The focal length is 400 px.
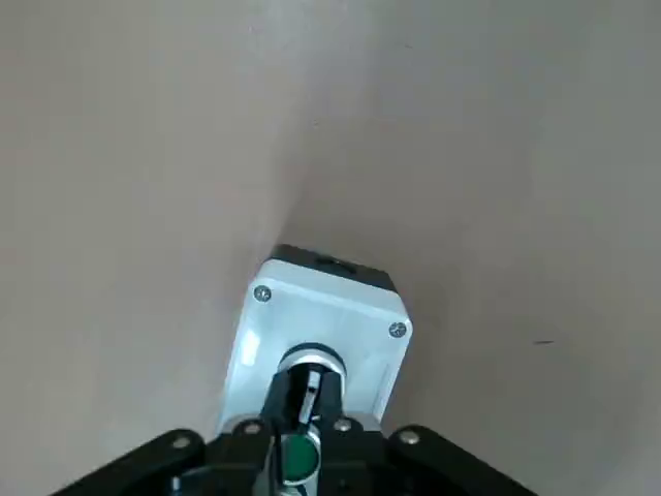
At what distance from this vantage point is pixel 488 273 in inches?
8.84

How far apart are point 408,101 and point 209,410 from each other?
0.696 ft

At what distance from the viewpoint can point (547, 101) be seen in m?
0.20

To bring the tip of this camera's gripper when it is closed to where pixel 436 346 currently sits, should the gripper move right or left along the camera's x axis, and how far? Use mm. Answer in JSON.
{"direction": "right", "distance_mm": 70}

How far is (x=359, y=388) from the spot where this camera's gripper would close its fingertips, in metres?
0.02

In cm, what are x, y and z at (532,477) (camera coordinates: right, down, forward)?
(12.9, 14.7, 25.6)

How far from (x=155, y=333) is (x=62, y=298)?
5.5 centimetres

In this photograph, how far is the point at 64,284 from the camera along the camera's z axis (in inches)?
8.81

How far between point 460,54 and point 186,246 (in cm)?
17.4

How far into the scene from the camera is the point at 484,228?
0.718ft

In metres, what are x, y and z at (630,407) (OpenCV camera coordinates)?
(0.183, 0.097, 0.244)

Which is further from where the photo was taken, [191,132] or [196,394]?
[196,394]

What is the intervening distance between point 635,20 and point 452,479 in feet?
0.76

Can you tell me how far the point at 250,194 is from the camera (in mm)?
214

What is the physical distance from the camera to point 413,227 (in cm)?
21.9

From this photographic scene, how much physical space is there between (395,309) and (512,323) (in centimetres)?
11.0

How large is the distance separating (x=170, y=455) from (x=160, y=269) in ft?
0.47

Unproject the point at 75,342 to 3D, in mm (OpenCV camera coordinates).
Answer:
(-150, 54, 232)

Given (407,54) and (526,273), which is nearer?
(407,54)

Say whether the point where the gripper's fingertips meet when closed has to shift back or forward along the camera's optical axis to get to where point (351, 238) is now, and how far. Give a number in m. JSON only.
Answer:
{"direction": "forward", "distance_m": 0.064}

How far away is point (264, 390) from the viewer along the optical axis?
0.16 meters

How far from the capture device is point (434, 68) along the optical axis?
7.88 inches

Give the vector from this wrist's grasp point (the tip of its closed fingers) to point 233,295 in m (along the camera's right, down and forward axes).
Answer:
(-0.047, -0.029, 0.071)

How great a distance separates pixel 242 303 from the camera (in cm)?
22.8
